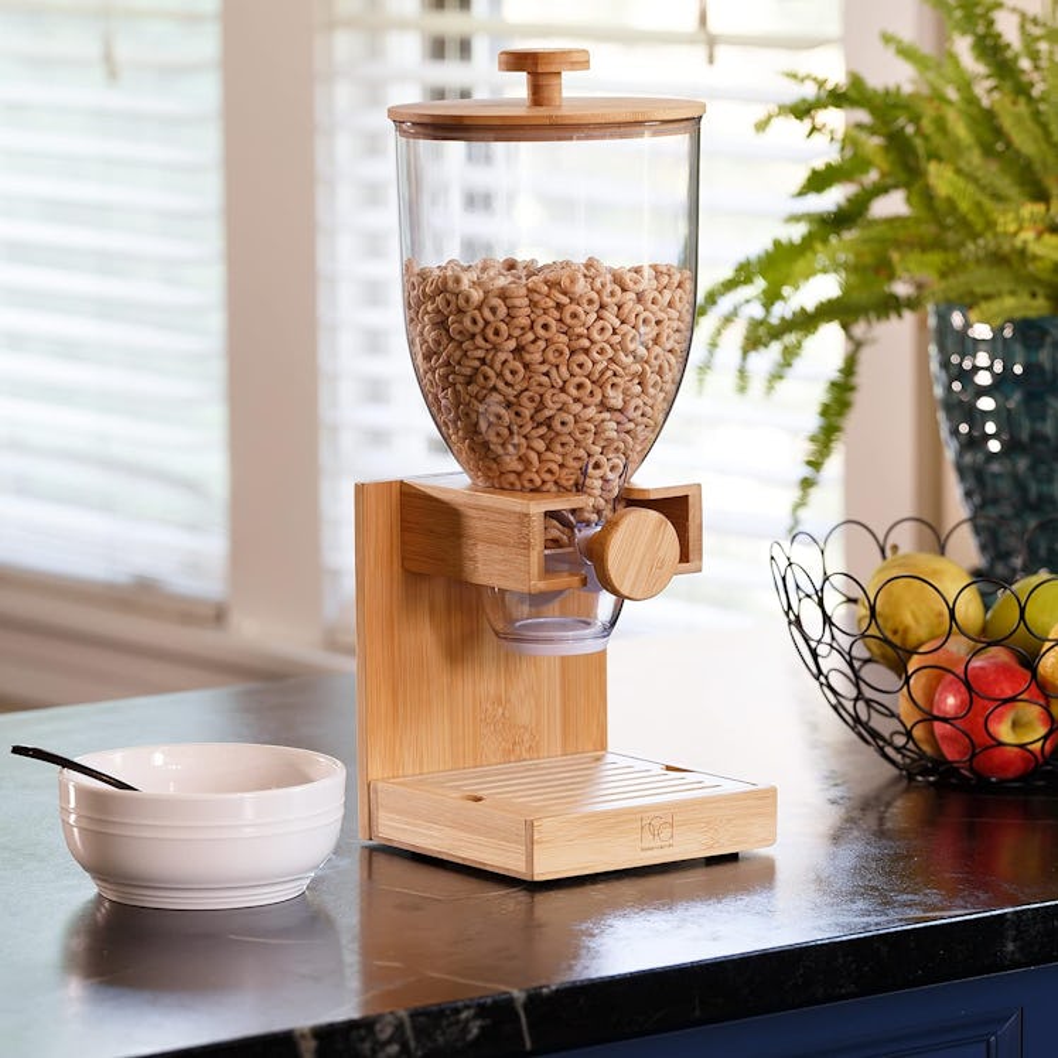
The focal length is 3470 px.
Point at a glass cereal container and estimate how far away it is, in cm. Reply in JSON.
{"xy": [550, 299], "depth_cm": 170.1}
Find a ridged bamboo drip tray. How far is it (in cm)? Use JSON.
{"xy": [572, 815], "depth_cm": 170.2}
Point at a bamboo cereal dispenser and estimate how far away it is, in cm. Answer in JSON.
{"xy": [532, 485], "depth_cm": 174.8}
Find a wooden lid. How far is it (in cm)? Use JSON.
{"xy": [543, 108], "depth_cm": 171.9}
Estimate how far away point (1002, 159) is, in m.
2.130
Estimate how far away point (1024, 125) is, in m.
2.099
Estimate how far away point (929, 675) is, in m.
1.869
